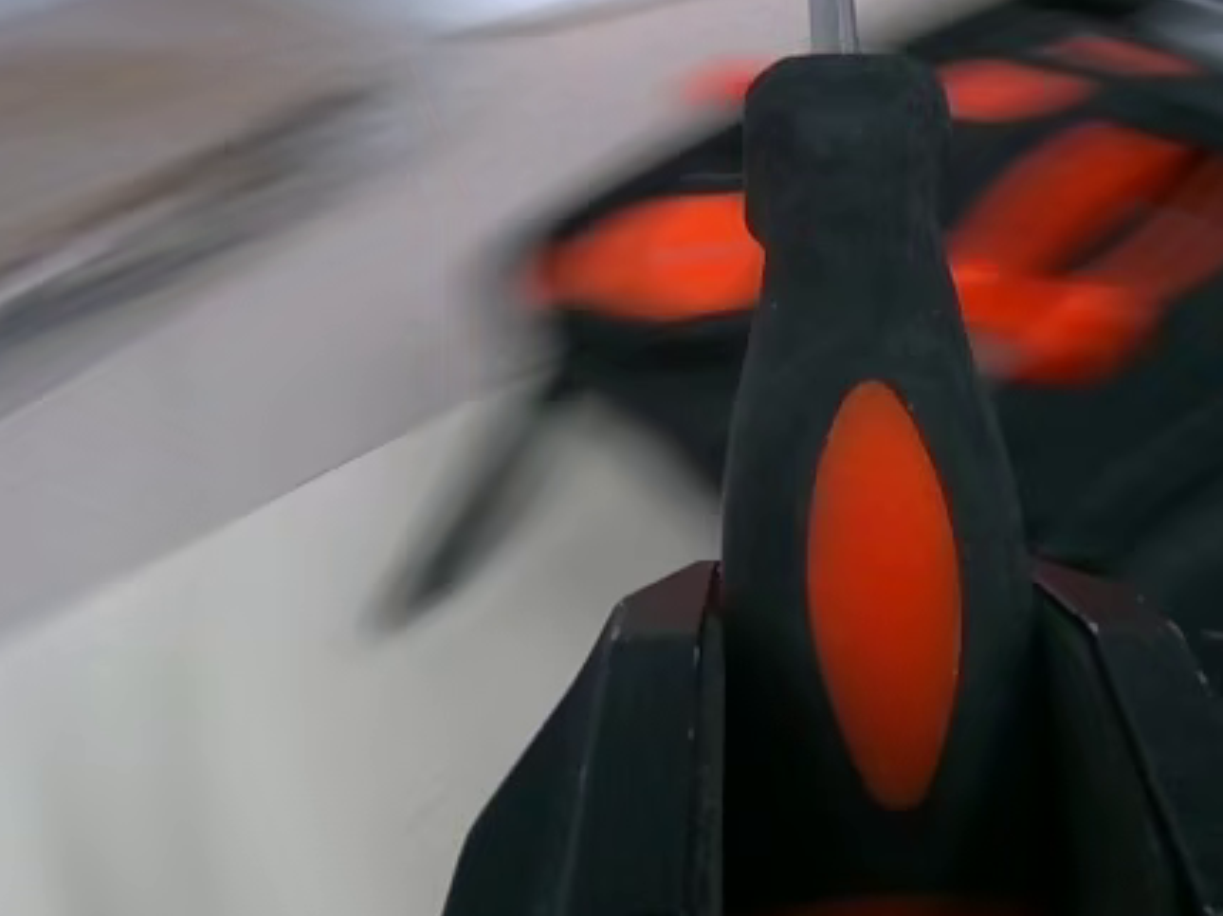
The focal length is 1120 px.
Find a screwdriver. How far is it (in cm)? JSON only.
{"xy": [874, 567], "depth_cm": 7.8}
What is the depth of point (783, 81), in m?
0.101
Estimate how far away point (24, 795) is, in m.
0.206
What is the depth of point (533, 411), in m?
0.257
